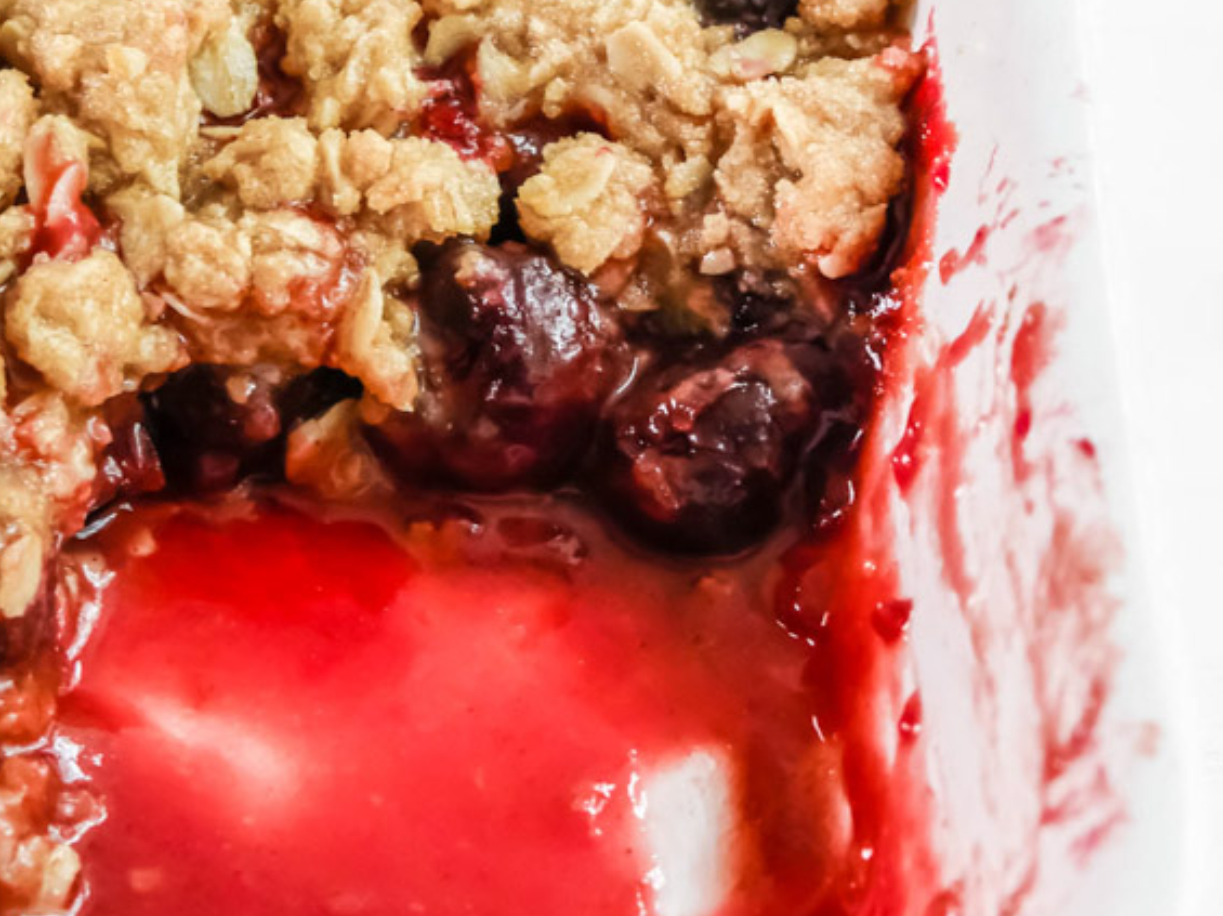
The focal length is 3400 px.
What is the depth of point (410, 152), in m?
0.305
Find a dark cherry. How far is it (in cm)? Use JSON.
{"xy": [503, 371], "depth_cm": 30.3}
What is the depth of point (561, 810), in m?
0.302
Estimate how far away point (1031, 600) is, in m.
0.275
